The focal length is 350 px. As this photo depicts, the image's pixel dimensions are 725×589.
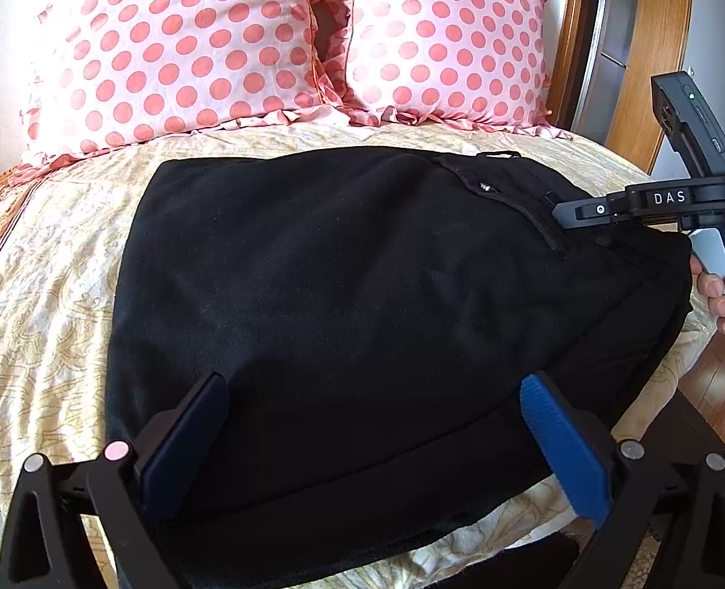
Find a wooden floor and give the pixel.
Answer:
(721, 381)

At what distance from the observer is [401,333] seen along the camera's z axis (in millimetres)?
125

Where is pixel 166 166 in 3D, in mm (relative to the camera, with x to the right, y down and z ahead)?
(-143, -91, 214)

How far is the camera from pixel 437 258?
152 millimetres

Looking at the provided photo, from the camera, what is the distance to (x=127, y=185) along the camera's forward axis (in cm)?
25.1

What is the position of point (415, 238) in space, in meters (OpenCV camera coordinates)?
(0.025, -0.026, 0.160)

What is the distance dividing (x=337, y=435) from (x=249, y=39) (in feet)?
1.495

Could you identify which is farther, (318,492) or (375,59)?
(375,59)

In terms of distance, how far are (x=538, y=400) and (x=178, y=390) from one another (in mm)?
120

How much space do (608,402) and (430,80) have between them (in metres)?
0.477

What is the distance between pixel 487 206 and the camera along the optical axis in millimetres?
187

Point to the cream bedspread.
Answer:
[36,335]

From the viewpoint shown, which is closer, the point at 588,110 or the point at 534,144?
the point at 534,144

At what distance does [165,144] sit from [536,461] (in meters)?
0.444

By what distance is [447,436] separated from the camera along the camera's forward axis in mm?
100

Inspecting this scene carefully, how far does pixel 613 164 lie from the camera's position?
47.3cm

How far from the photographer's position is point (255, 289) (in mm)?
136

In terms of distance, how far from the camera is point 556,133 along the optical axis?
0.538 metres

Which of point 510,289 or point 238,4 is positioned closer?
point 510,289
